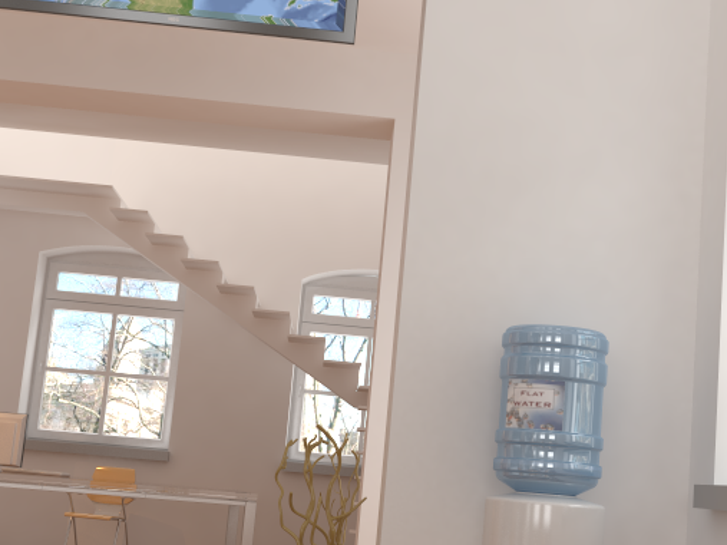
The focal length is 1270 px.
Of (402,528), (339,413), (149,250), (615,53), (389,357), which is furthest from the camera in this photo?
(339,413)

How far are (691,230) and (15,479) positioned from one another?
18.1 ft

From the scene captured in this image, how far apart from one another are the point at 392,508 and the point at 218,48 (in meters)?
3.66

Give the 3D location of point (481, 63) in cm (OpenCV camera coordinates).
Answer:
(46, -81, 490)

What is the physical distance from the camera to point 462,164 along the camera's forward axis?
4.84 meters

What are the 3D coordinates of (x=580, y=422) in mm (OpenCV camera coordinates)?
(733, 507, 4283)

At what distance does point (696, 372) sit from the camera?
4712 mm

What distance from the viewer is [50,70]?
7.36 metres

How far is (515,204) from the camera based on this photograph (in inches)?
190

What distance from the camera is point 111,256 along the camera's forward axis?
11544 millimetres

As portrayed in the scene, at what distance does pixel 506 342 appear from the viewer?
4.43 meters

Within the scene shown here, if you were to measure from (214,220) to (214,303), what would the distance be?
1.07 metres

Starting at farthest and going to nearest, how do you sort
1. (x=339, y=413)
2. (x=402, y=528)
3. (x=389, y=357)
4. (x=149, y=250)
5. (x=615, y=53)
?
(x=339, y=413) > (x=149, y=250) > (x=389, y=357) > (x=615, y=53) > (x=402, y=528)

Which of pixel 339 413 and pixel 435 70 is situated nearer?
pixel 435 70

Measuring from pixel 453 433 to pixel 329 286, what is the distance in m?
6.93

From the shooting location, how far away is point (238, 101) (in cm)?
738

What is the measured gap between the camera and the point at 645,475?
4.68 metres

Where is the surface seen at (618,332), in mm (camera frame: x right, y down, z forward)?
(961, 224, 4758)

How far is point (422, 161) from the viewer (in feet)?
15.9

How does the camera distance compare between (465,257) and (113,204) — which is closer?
(465,257)

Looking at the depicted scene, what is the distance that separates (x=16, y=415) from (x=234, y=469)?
2380mm

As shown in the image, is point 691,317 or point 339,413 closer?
point 691,317

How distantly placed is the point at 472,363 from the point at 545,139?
91 centimetres
